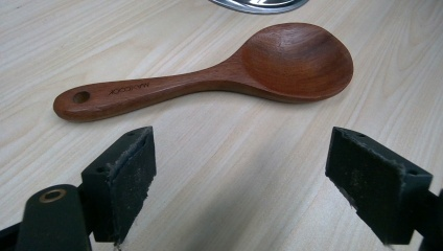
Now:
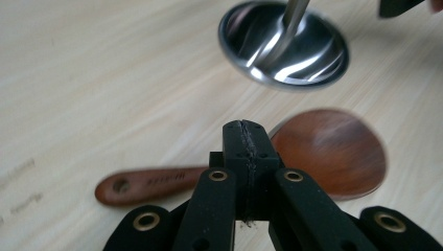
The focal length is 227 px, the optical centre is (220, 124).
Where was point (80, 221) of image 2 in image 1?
[42, 137]
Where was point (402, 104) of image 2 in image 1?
[369, 22]
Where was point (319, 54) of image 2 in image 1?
out of view
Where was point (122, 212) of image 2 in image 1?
[87, 127]
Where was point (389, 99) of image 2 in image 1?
[356, 19]
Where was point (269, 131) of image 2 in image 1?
[237, 49]
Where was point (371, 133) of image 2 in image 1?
[337, 41]
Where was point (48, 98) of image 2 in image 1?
out of view
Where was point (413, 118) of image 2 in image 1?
[379, 35]
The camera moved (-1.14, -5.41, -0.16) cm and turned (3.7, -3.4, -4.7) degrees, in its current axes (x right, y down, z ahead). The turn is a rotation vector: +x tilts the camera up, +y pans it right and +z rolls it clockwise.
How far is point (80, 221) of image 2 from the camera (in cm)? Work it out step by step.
In image 1: (42, 137)
Lens distortion: small
With the camera's turn undone = (42, 137) rotated by (-3.7, 3.4, 4.7) degrees = (61, 137)
Shift in y = 137 − 221 = -84 px
Pixels from centre = 137 − 124 = 13 px
Depth = (focal length × move down − pixels from centre × move ahead) ÷ shift = (227 × (-5.41) − 13 × (-0.16)) ÷ (-84) = (-1228.07 − (-2.08)) ÷ (-84) = -1225.99 ÷ (-84) = 14.6 cm
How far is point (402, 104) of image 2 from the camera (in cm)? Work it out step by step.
In image 1: (369, 22)
Lens distortion: small
With the camera's turn undone = (369, 22) rotated by (-3.7, 3.4, 4.7) degrees = (392, 48)
Shift in y = 48 − 104 = -56 px
Pixels from centre = 48 − 124 = -76 px
Depth = (focal length × move down − pixels from centre × move ahead) ÷ shift = (227 × (-5.41) − (-76) × (-0.16)) ÷ (-56) = (-1228.07 − 12.16) ÷ (-56) = -1240.23 ÷ (-56) = 22.1 cm
